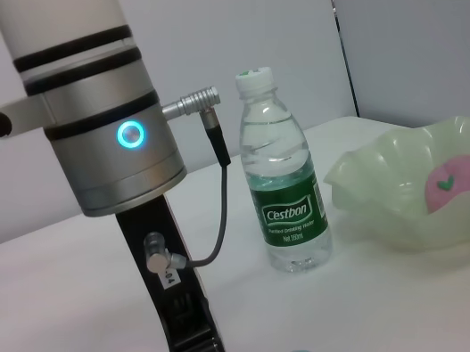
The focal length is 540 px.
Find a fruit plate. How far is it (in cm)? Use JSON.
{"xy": [384, 192], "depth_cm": 55.4}
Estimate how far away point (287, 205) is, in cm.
45.2
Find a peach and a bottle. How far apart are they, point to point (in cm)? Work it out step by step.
Peach: at (461, 182), depth: about 46.8 cm
Bottle: at (283, 182), depth: about 44.7 cm
Gap in the image plane: about 15.4 cm
Depth gap = 46.8 - 44.7 = 2.1 cm
Straight-line distance = sqrt(gap in the image plane^2 + depth gap^2) = sqrt(15.4^2 + 2.1^2) = 15.5 cm
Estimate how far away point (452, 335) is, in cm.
35.1
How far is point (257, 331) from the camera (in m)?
0.409
